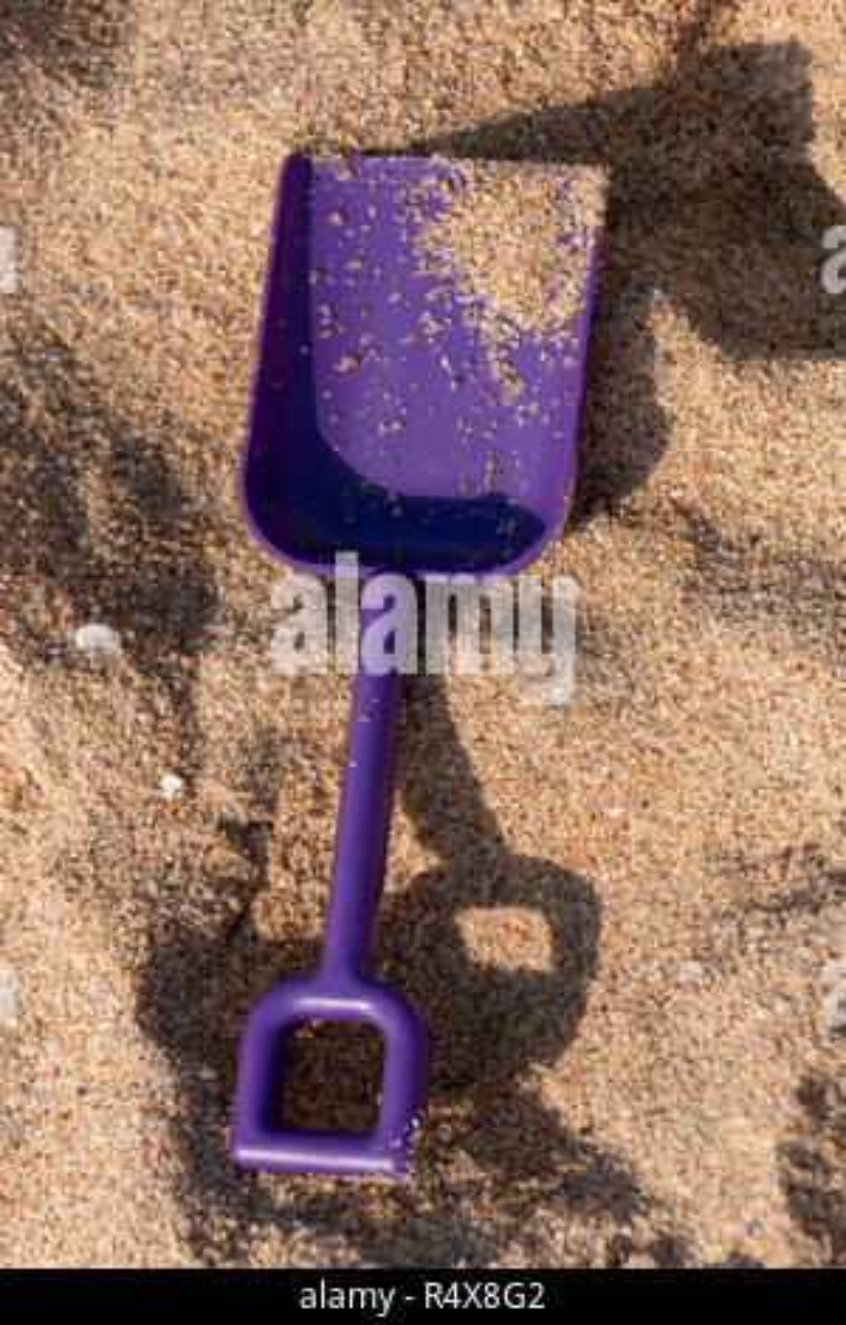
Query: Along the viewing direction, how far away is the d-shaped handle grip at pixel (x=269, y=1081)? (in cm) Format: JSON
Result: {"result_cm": 77.1}
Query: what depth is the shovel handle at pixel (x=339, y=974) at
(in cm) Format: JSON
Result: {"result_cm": 77.1}
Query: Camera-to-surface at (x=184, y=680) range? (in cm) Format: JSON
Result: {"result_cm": 83.4}
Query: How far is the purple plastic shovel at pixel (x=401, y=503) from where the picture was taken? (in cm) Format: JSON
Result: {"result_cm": 83.5}
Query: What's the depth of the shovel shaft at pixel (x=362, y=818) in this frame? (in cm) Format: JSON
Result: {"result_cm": 78.7}
